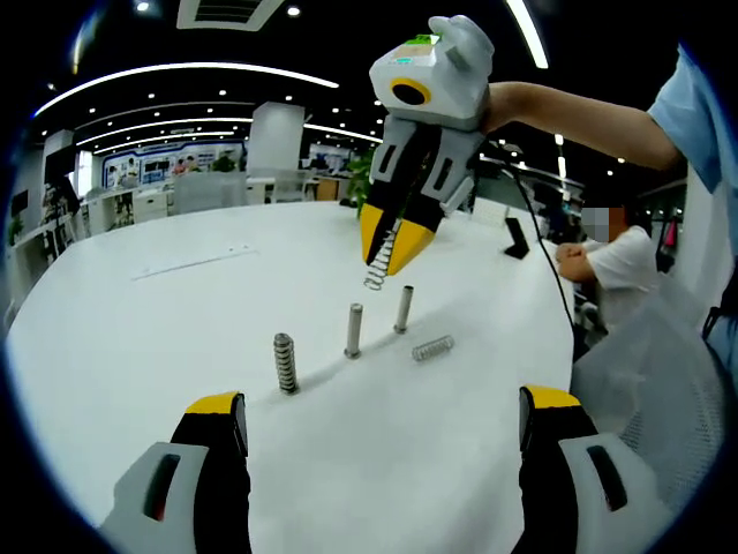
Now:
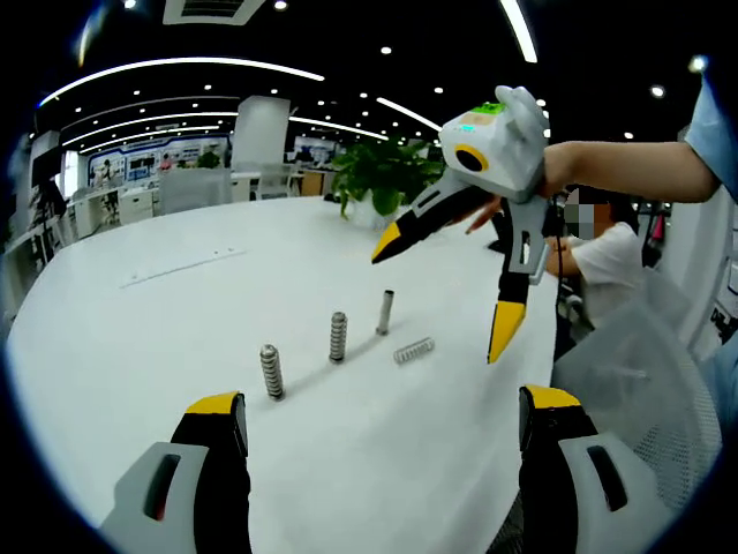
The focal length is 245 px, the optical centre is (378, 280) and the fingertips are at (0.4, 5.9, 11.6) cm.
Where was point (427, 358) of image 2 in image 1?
[446, 356]
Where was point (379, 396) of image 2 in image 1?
[395, 394]
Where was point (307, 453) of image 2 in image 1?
[319, 449]
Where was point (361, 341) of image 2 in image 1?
[378, 337]
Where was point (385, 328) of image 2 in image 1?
[403, 325]
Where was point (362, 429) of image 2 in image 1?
[378, 427]
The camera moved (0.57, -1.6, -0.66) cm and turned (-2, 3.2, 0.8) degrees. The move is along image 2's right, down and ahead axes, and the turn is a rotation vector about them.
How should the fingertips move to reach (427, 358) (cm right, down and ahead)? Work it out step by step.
Match in image 1: (446, 356)
Lens distortion: too large to triangulate
Depth ≈ 27.6 cm
Right of the camera ≈ 5.8 cm
Down from the camera ≈ 9.2 cm
From the fingertips = (right, down, depth) - fingertips = (5.8, 9.2, 27.6) - (0.4, 5.9, 11.6) = (5.4, 3.3, 16.0) cm
Between the fingers? no
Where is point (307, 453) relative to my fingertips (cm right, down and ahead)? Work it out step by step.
Match in image 1: (319, 449)
Lens distortion: too large to triangulate
Depth ≈ 15.1 cm
Right of the camera ≈ -5.6 cm
Down from the camera ≈ 13.6 cm
From the fingertips = (right, down, depth) - fingertips = (-5.6, 13.6, 15.1) - (0.4, 5.9, 11.6) = (-6.0, 7.7, 3.5) cm
Between the fingers? no
